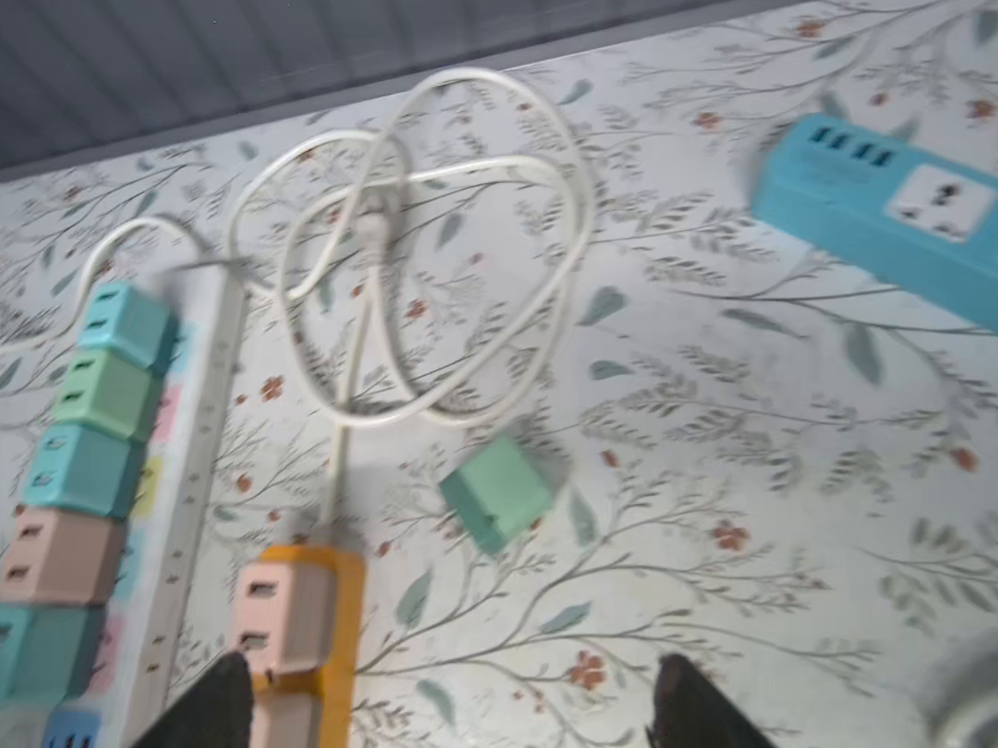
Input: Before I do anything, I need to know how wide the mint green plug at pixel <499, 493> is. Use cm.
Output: 4.5 centimetres
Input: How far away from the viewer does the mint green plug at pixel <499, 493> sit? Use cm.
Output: 25.8 centimetres
